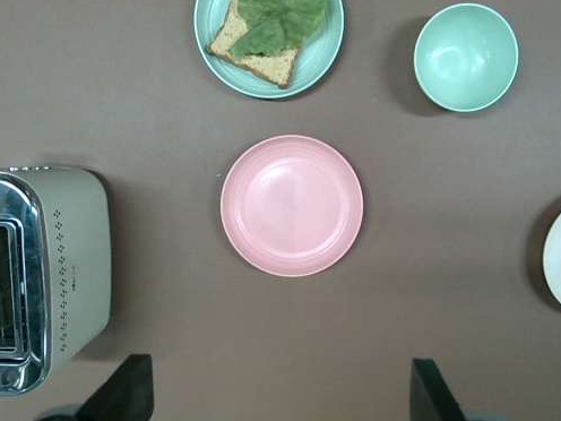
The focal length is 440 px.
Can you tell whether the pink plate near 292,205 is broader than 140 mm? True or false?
True

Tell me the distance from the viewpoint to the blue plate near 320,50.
59.9 cm

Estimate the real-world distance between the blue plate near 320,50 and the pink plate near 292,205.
21.8 cm

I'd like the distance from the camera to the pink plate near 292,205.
63.4 cm

